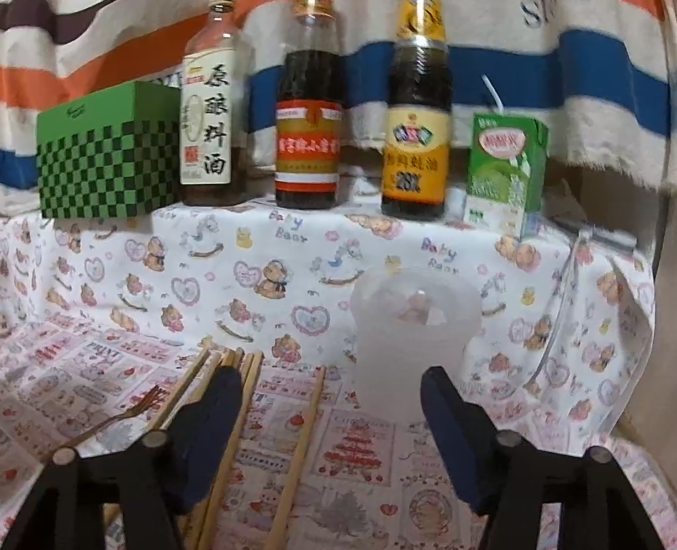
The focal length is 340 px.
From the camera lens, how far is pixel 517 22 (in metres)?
0.238

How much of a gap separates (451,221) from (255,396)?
0.765 ft

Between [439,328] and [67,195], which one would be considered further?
[67,195]

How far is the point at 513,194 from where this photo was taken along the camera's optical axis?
0.836 ft

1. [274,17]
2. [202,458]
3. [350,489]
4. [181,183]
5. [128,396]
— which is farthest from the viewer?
[181,183]

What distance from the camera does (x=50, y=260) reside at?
32.2cm

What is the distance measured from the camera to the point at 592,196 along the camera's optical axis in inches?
12.69

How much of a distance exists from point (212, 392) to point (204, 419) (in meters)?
0.012

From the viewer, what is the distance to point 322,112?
275mm

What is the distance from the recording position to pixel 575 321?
0.258 metres

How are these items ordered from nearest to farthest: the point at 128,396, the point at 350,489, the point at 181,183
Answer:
the point at 350,489 < the point at 128,396 < the point at 181,183

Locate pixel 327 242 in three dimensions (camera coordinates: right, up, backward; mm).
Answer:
(-9, 27, -282)

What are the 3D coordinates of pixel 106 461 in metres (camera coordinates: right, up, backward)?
(-0.056, -0.045, -0.058)

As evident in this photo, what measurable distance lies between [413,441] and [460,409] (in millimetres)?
168

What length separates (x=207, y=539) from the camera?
13.4 centimetres

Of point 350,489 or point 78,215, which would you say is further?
point 78,215

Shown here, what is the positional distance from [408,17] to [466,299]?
0.253 metres

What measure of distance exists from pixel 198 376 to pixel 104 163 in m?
0.225

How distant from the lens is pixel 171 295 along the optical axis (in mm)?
320

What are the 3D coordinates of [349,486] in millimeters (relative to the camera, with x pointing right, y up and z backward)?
(8, -135, -186)

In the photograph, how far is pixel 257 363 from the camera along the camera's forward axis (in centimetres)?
30.8

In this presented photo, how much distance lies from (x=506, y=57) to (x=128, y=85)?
360mm

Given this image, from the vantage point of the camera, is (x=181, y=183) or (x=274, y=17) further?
(x=181, y=183)
